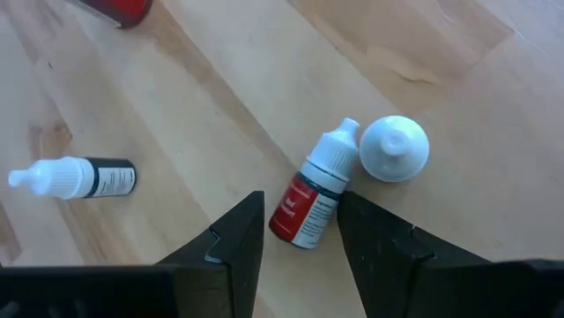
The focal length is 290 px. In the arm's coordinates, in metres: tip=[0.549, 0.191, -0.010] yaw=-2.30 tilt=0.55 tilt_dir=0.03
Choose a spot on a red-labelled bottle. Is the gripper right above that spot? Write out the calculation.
Red-labelled bottle: pixel (120, 16)
Going straight down, the gripper lands at: (307, 207)
Offset right in the image ≈ -0.087 m
Offset up in the image ≈ 0.085 m
Image right, in the arm's axes = (cos(yaw), sin(yaw)) = (cos(-2.30), sin(-2.30)) = (-0.666, -0.746)
Image up, in the arm's axes = (-sin(yaw), cos(yaw)) = (0.746, -0.666)
Move = offset right × image right + offset up × image up = -0.087 × (-0.666, -0.746) + 0.085 × (0.746, -0.666) = (0.121, 0.008) m
Target = tip + move = (0.549, 0.191) + (0.121, 0.008) = (0.670, 0.199) m
Length of the move = √(0.121² + 0.008²) = 0.121 m
Lined up (within 0.02 m)? 0.121 ≥ 0.02, so no
